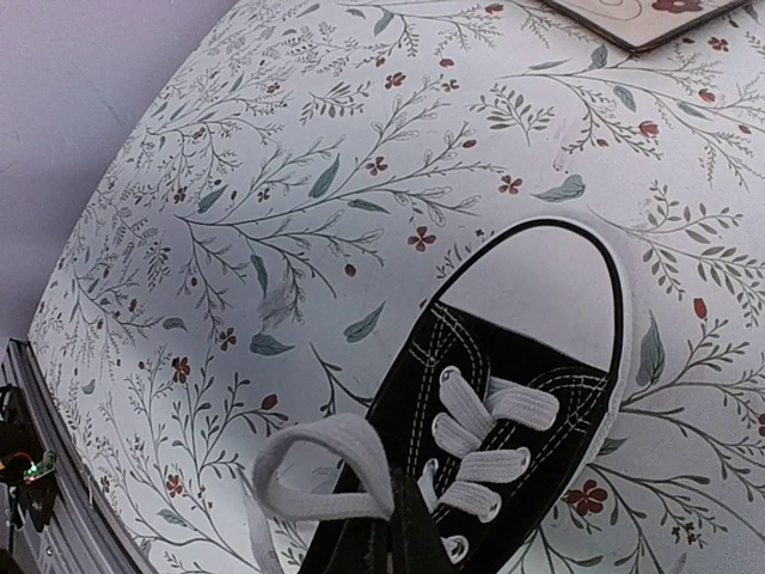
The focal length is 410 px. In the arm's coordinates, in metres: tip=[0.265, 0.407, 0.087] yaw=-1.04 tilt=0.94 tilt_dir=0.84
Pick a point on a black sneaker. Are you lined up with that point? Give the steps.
Black sneaker: pixel (514, 395)
Where the gripper would land if lowered straight down: (430, 484)
Gap right in the image ≈ 0.030 m
Gap up in the image ≈ 0.028 m
Image right, in the arm's axes = (cos(yaw), sin(yaw)) = (cos(-1.04), sin(-1.04)) = (0.506, -0.862)
Image up, in the arm's axes = (-sin(yaw), cos(yaw)) = (0.862, 0.506)
Move = gap right · image right + gap up · image up = 0.030 · (0.506, -0.862) + 0.028 · (0.862, 0.506) = (0.039, -0.012) m
New position = tip + move = (0.265, 0.407) + (0.039, -0.012) = (0.304, 0.395) m
Length of the move = √(0.039² + (-0.012)²) = 0.041 m
Lined up (within 0.02 m)? 0.041 ≥ 0.02, so no
